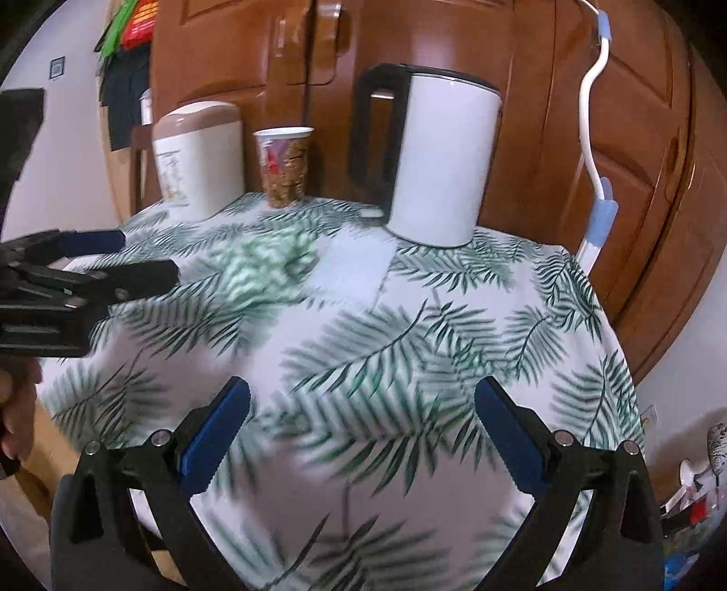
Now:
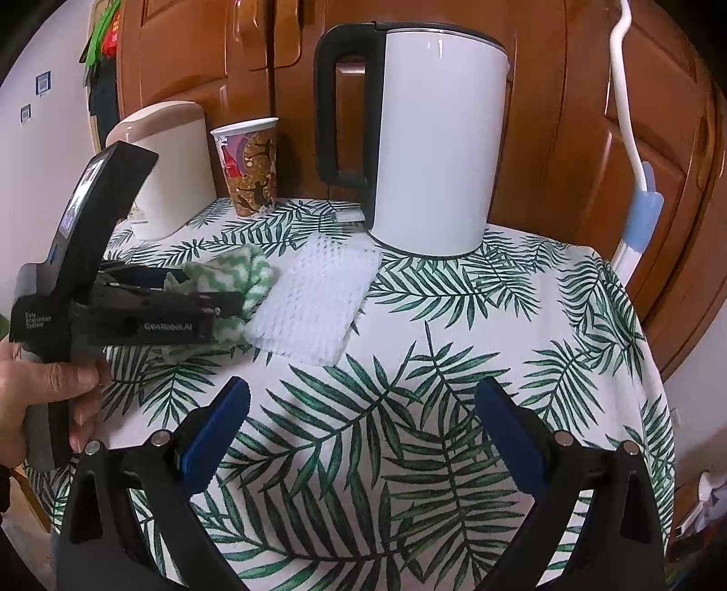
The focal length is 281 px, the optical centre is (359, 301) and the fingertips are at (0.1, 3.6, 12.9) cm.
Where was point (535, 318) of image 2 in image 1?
[512, 291]
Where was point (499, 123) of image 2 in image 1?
[489, 147]
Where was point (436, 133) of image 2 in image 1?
[443, 155]
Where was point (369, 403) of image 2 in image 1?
[398, 334]
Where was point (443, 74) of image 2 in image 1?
[452, 110]
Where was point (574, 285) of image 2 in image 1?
[545, 272]
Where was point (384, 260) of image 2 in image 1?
[399, 247]
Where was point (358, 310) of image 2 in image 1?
[382, 278]
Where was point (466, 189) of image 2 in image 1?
[462, 197]
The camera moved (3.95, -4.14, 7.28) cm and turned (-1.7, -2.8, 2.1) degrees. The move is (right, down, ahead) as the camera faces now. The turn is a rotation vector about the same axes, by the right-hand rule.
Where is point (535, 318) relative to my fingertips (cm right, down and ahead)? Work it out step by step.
Same point in image 1: (512, 291)
Lens distortion: too large to triangulate
Depth by eye ≈ 20.9 cm
Right of the camera ≈ 15.3 cm
Down from the camera ≈ 1.4 cm
Offset = (right, down, depth) − fingertips = (15.3, 1.4, 20.9) − (0.1, 3.6, 12.9) = (15.2, -2.2, 8.0) cm
Between the fingers? no
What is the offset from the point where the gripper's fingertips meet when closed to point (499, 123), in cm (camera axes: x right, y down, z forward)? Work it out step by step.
Same point in image 1: (489, 147)
Lens distortion: too large to triangulate
Depth by eye ≈ 19.4 cm
Right of the camera ≈ 12.7 cm
Down from the camera ≈ -16.2 cm
Offset = (right, down, depth) − fingertips = (12.7, -16.2, 19.4) − (0.1, 3.6, 12.9) = (12.6, -19.8, 6.5) cm
Between the fingers? no
